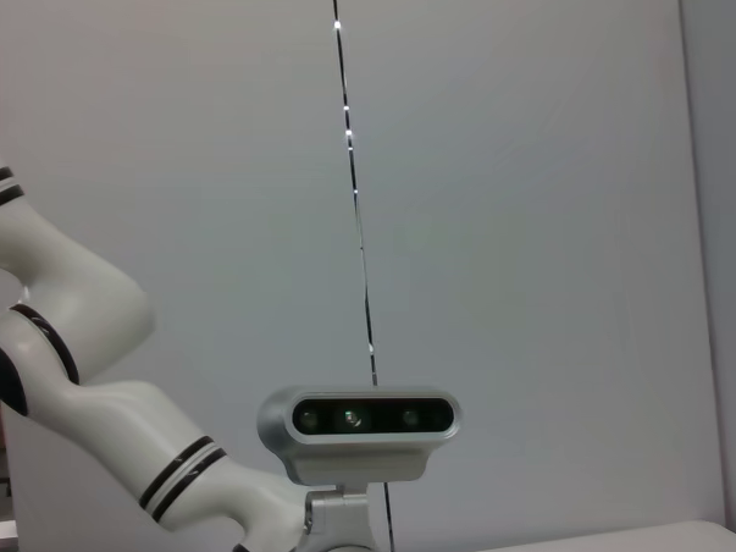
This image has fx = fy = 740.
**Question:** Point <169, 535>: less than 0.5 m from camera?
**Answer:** No

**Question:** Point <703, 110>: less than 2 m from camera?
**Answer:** Yes

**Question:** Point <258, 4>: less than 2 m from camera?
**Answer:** Yes

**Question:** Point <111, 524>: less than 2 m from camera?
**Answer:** Yes

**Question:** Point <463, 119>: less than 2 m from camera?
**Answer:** Yes

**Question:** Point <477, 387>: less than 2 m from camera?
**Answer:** Yes

